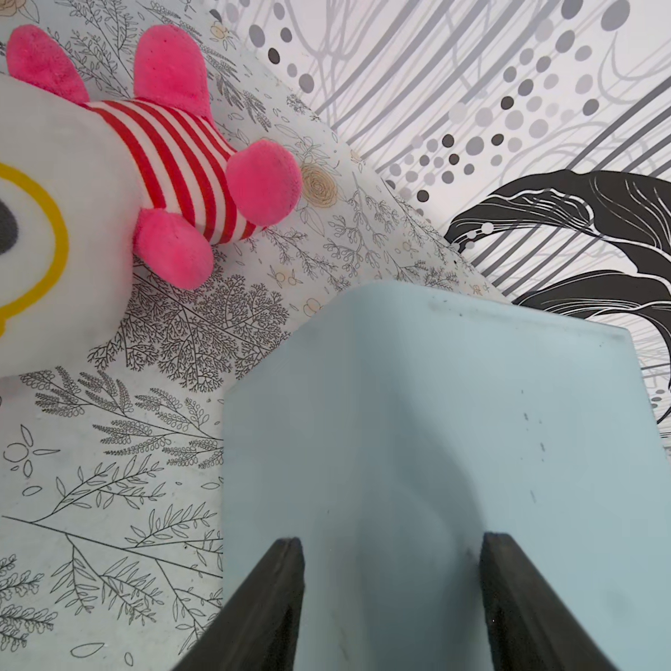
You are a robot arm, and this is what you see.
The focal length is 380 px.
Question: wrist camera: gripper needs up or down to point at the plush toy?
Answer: Up

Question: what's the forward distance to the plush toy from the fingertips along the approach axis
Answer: 80 mm

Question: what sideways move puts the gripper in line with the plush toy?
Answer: Left by 133 mm

